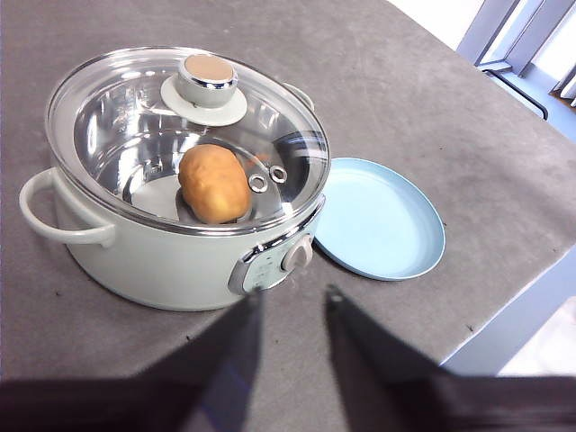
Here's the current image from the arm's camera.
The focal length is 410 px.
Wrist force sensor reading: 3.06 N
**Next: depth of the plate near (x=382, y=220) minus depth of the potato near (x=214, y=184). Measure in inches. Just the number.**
6.9

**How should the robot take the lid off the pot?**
Grip the round knob in the middle of the lid and lift it straight up gently, since the lid looks like glass.

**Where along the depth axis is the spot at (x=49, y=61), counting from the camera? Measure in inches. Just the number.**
22.7

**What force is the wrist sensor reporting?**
The wrist sensor is reporting a force of 3.06 N.

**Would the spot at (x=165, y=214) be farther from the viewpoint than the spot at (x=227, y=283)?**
yes

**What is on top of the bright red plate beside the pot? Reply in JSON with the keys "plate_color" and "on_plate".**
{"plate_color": "light blue, not bright red", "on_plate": "nothing"}

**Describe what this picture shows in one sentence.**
A pale pot with a clear lid and an orange-tan, potato-like object inside sits on a grey-brown surface next to a light blue plate, with blurry dark gripper parts at the bottom edge.

